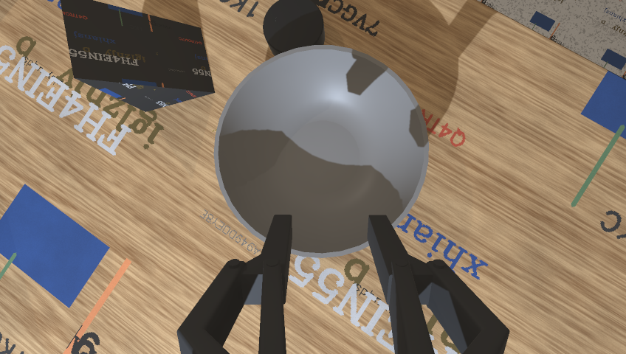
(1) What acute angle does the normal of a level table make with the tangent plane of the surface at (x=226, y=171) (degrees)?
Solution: 22
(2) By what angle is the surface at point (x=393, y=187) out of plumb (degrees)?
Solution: 38
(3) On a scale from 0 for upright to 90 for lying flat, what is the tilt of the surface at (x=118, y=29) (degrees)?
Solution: 39
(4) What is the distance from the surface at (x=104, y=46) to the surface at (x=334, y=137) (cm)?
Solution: 16.8
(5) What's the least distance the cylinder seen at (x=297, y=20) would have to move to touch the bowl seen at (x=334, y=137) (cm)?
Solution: 1.6
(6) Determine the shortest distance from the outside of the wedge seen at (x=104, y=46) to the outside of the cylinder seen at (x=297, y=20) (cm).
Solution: 5.2
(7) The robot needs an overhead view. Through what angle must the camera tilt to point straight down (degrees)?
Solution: 7
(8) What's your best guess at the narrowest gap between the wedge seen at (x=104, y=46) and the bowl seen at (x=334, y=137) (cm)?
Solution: 4.8
